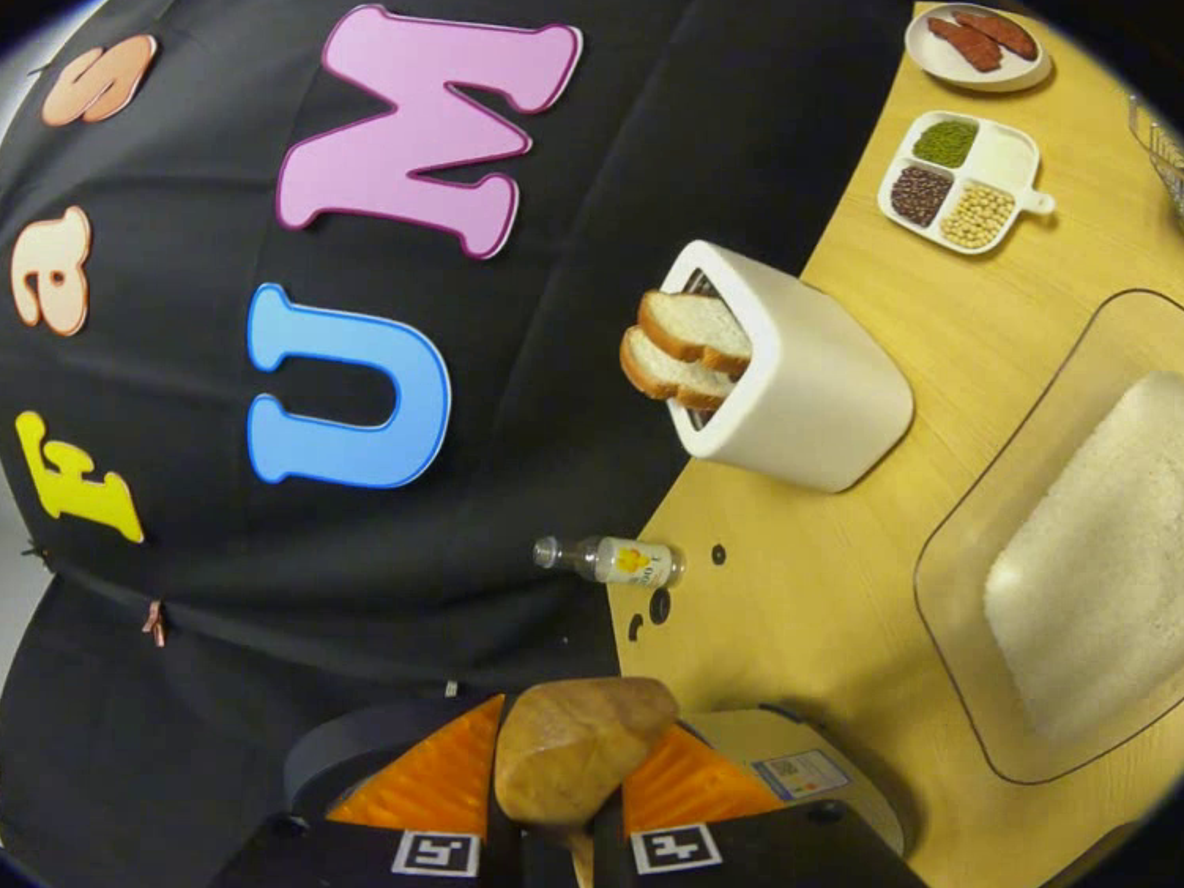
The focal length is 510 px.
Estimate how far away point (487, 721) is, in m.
0.112
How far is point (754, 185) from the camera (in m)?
0.485
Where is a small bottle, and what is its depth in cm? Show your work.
Location: (610, 559)
Edges: (533, 552), (682, 567)
Span in pixels = sqrt((682 - 533)^2 + (567 - 552)^2) = 150 px
Real span: about 19.2 cm
Depth = focal length * real span / span in pixels = 510 * 19.2 / 150 = 65.3 cm
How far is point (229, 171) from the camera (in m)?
0.413
